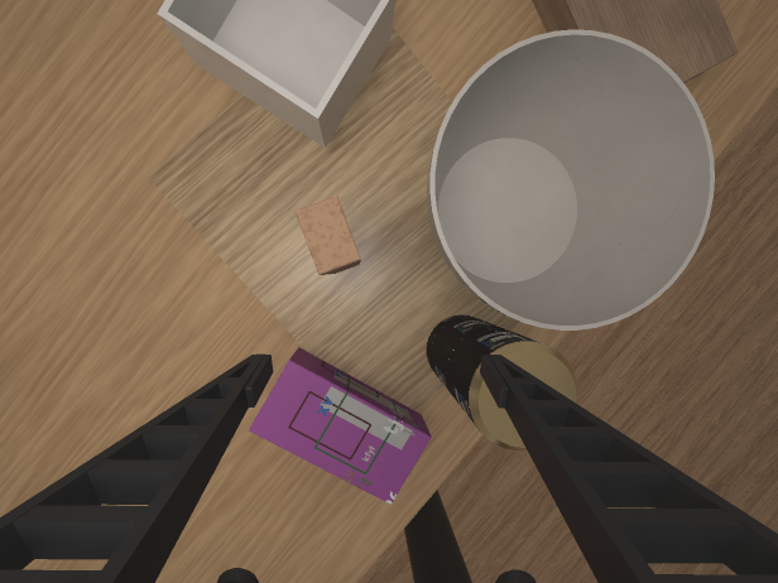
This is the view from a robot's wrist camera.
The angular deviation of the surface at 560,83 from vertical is 15°.
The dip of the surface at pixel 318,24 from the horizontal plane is 0°.
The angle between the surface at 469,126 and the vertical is 19°.
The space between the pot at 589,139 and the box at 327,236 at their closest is 52 millimeters.
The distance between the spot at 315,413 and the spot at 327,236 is 159 millimeters.
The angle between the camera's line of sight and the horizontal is 83°.
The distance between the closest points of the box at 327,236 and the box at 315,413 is 76 millimeters.
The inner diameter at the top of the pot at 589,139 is 182 millimeters.
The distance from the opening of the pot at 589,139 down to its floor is 91 millimeters.
